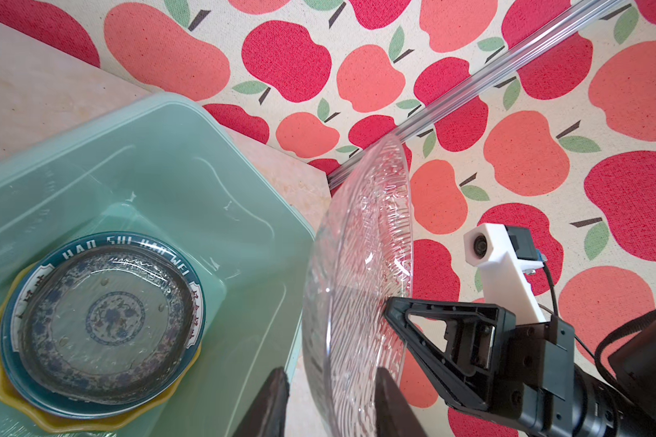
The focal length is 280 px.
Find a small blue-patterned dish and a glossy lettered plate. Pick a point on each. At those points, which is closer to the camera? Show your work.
Small blue-patterned dish: at (109, 318), depth ≈ 30.5 cm
Glossy lettered plate: at (122, 243), depth ≈ 33.6 cm
Depths: 30.5 < 33.6
Closer: small blue-patterned dish
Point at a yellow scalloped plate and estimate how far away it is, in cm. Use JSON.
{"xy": [65, 426], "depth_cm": 25.5}
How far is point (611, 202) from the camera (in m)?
0.515
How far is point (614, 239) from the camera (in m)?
0.506
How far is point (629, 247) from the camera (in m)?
0.492
